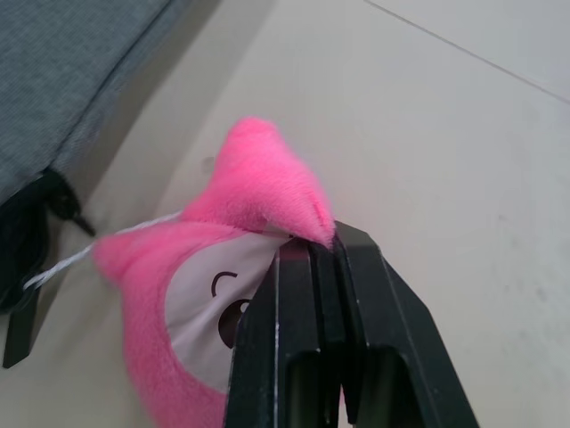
range to pixel (249, 225) - 10.5cm
range to pixel (50, 250) - 13.2cm
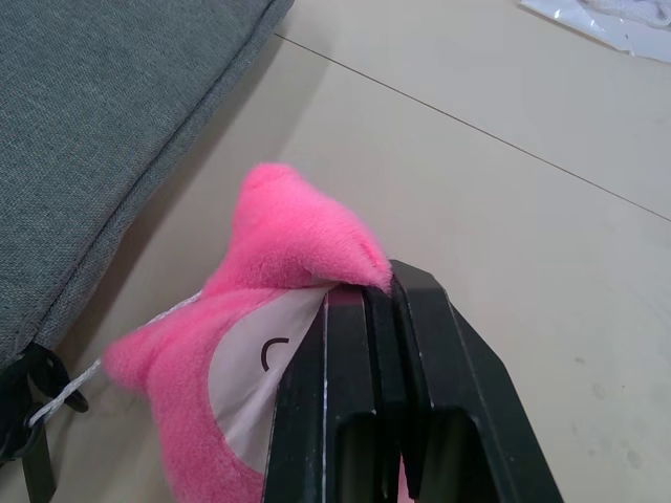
range to pixel (334, 256) - 8.8cm
range to pixel (273, 116) - 21.1cm
